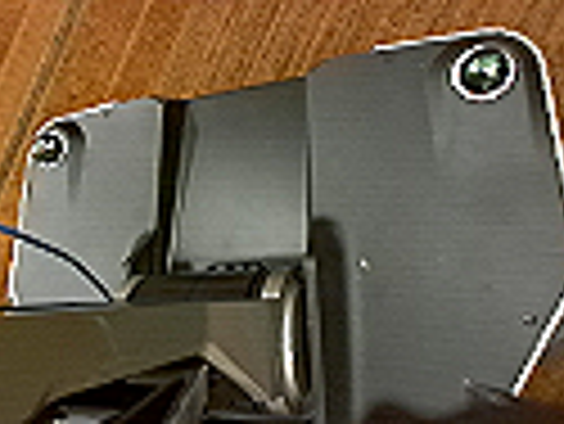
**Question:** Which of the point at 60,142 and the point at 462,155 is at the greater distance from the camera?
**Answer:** The point at 60,142 is the farther one.

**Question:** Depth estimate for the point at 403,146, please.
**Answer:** Around 409 millimetres.

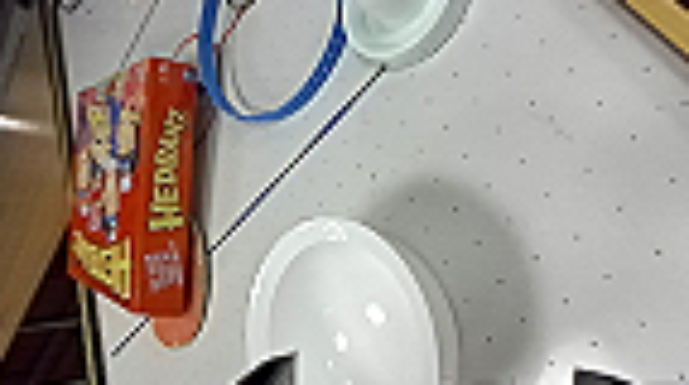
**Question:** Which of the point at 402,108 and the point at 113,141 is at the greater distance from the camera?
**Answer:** The point at 113,141 is the farther one.

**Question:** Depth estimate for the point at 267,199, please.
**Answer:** Around 400 millimetres.

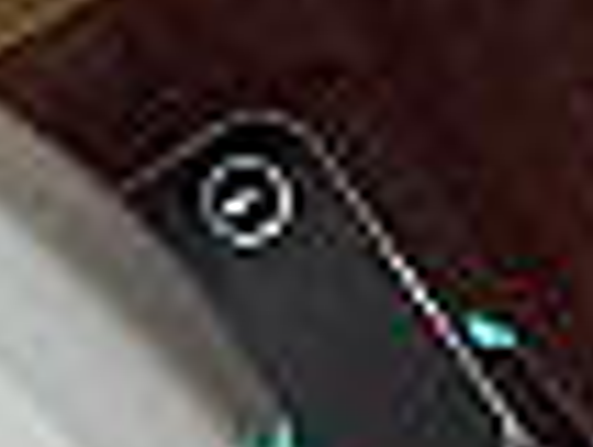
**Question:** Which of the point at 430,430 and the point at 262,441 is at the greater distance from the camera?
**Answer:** The point at 430,430 is the farther one.

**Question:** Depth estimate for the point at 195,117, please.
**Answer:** Around 962 millimetres.

